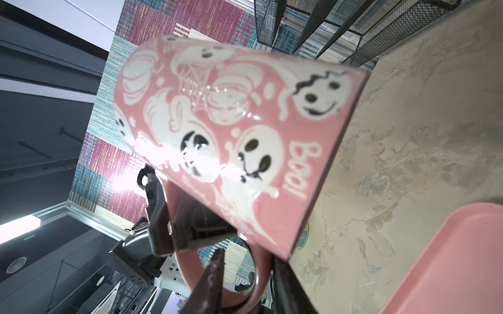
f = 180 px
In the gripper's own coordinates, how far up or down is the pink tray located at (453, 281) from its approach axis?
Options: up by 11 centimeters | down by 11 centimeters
down by 11 centimeters
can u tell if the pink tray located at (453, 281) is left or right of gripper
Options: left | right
right
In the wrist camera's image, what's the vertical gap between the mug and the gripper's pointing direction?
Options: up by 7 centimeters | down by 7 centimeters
up by 7 centimeters
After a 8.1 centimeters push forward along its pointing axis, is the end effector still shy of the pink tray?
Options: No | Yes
No
